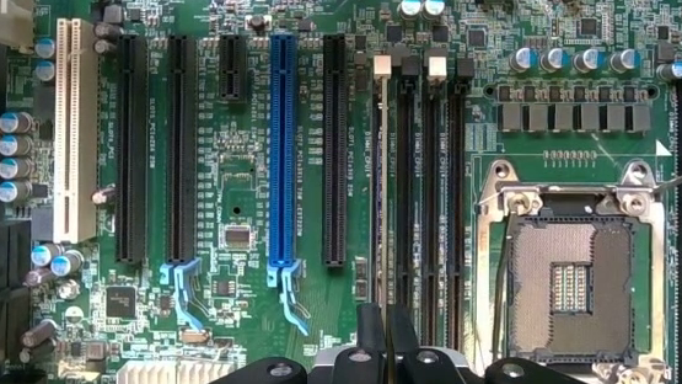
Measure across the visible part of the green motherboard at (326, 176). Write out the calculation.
Physical size ≈ 26.1 cm
Opposite edges: (35, 184), (675, 167)
Size in the image = sqrt((675 - 35)^2 + (184 - 167)^2) = 640 px
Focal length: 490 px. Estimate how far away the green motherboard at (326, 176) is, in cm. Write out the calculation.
Depth = focal length * physical size / size in the image = 490 * 26.1 / 640 = 20.0 cm
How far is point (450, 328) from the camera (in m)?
0.194
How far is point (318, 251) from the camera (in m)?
0.196
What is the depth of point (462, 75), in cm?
18.0
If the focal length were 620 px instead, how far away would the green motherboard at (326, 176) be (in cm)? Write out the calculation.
Depth = focal length * physical size / size in the image = 620 * 26.1 / 640 = 25.3 cm
